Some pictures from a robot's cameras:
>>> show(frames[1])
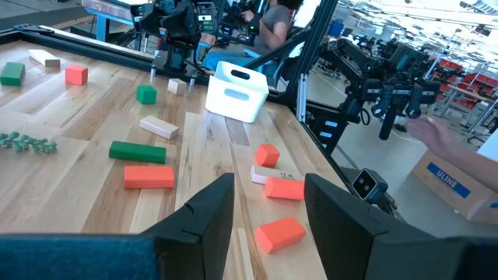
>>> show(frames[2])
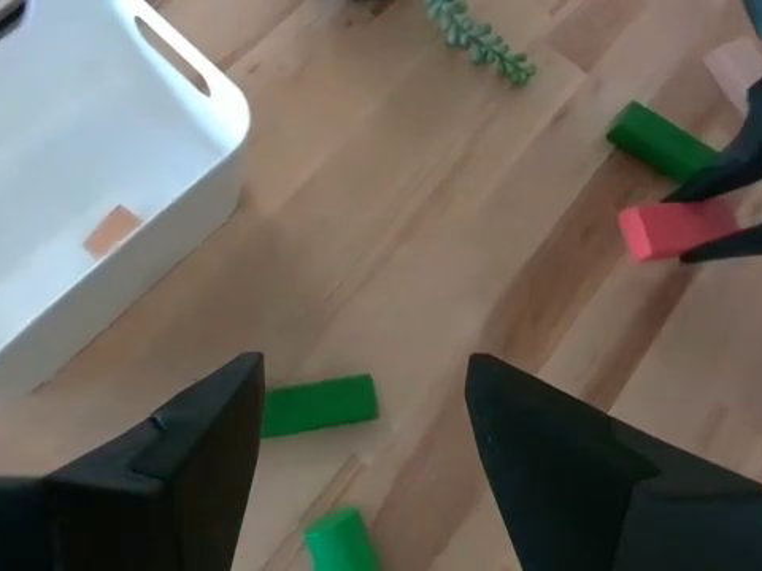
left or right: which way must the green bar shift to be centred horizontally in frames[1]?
right
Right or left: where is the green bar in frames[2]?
right
